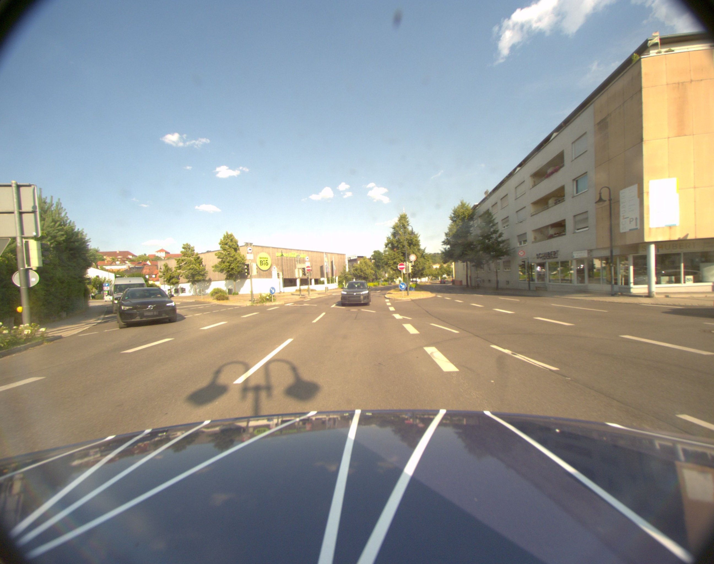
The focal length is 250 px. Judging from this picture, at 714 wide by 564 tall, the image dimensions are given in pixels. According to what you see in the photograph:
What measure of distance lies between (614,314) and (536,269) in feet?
57.7

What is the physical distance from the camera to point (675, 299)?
1327cm

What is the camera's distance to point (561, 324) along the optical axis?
27.3ft

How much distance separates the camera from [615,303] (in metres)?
13.8

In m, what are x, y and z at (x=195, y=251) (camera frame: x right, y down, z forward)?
(-29.34, -6.02, 45.05)

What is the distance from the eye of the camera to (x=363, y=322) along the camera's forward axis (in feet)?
33.2

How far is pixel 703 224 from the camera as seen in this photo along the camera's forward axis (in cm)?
1309

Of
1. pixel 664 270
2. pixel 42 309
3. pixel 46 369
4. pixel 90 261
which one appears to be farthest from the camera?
pixel 90 261

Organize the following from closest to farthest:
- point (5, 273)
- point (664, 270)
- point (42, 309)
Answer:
point (5, 273) → point (42, 309) → point (664, 270)

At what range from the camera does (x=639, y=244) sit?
49.9ft

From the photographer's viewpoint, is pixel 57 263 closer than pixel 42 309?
No

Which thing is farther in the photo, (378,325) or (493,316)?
(493,316)

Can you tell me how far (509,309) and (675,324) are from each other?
5267 mm

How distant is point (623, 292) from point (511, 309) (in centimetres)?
975

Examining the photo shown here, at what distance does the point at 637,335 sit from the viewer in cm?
653

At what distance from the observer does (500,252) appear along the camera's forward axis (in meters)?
29.6

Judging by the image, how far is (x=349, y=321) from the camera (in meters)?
10.7

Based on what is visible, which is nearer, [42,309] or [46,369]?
[46,369]

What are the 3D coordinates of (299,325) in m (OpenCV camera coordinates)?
(-2.38, 1.65, 10.07)

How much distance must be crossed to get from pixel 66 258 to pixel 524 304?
1109 inches

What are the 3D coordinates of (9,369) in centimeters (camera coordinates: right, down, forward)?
(-774, 187, 557)

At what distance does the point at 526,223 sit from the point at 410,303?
19.0 metres

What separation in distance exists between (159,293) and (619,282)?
2659 cm
